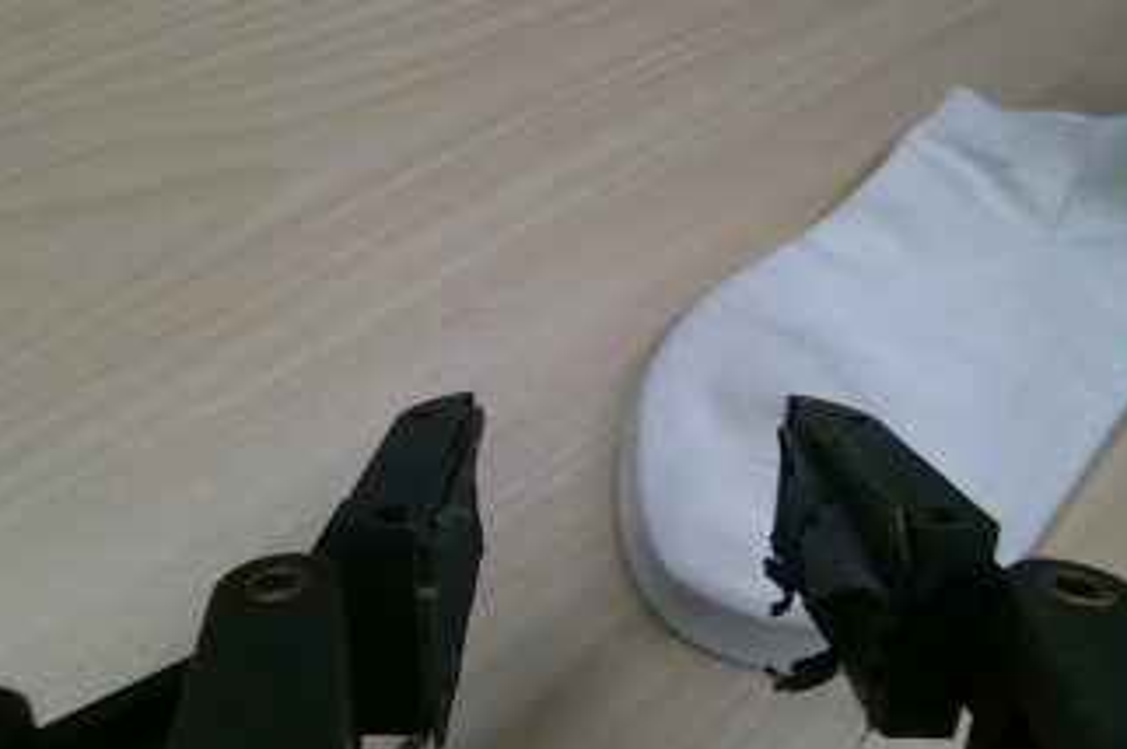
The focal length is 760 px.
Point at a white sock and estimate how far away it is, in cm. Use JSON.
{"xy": [978, 309], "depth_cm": 18.8}
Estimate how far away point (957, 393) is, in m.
0.173
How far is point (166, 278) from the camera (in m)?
0.162
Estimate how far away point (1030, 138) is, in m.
0.221
